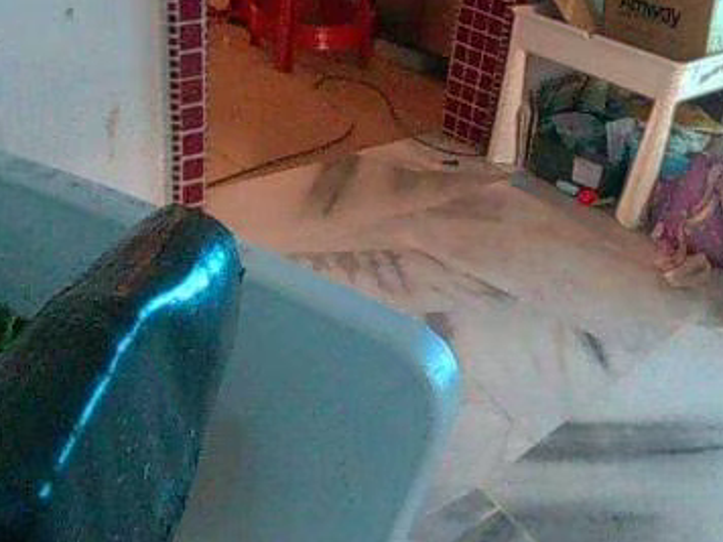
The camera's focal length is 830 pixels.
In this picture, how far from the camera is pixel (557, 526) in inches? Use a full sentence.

Pixel (557, 526) is at a depth of 41.0 inches.

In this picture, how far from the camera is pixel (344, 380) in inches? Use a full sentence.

Pixel (344, 380) is at a depth of 15.1 inches.

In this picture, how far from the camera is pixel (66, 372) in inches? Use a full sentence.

Pixel (66, 372) is at a depth of 2.7 inches.

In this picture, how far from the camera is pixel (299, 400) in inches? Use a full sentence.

Pixel (299, 400) is at a depth of 15.6 inches.

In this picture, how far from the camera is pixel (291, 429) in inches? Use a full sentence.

Pixel (291, 429) is at a depth of 15.8 inches.

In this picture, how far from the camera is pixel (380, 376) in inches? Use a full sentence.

Pixel (380, 376) is at a depth of 14.8 inches.

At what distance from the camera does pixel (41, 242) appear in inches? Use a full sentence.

Pixel (41, 242) sits 17.8 inches from the camera.

